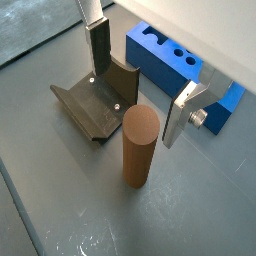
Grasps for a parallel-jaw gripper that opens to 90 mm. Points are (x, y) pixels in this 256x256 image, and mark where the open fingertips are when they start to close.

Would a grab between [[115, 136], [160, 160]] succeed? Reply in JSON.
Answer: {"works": true}

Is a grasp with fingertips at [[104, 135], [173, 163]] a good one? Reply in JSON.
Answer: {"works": true}

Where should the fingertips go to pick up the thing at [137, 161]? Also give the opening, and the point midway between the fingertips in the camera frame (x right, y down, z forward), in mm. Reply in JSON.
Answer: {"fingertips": [[114, 137], [164, 148]], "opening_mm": 62, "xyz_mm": [17, 14, 190]}

